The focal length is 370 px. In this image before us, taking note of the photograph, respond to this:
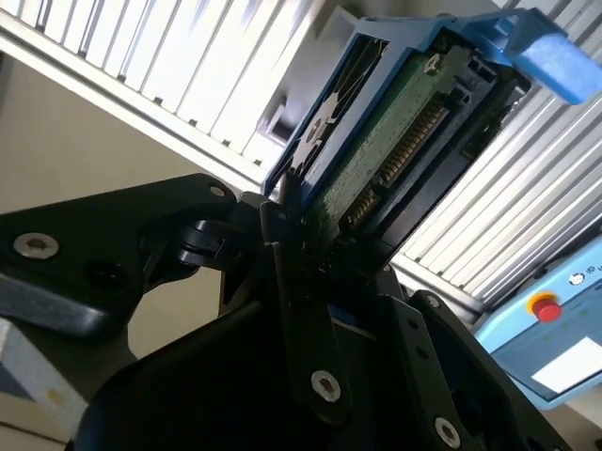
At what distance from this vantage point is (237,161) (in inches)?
16.54

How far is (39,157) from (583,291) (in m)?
1.560

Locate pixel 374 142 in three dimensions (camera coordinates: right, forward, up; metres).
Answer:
(0.023, 0.115, 0.025)

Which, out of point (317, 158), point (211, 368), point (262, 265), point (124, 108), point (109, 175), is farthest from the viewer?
point (109, 175)

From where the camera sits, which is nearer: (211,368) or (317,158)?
(211,368)

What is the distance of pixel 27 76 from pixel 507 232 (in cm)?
140.7

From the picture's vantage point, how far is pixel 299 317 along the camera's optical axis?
8.1cm

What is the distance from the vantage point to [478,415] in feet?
0.294

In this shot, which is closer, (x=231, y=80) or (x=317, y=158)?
(x=317, y=158)

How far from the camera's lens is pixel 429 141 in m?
0.100

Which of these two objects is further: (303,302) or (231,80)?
(231,80)

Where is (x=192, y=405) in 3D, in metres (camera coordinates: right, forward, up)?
(-0.018, 0.061, -0.030)

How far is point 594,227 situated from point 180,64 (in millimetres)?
514

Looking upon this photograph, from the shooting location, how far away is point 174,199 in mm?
99

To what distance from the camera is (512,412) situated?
84 millimetres

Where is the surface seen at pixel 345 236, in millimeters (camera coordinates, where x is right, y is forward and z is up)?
(14, 111, -4)

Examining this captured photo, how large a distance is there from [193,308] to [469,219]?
122.9 cm

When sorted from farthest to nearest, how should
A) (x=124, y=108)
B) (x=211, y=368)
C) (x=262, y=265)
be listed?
(x=124, y=108) → (x=262, y=265) → (x=211, y=368)

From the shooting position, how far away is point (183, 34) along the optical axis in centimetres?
35.9

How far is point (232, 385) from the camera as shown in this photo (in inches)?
2.65

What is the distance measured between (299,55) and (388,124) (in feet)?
0.939

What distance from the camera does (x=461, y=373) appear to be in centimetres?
9.8

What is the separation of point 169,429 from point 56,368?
0.069 ft
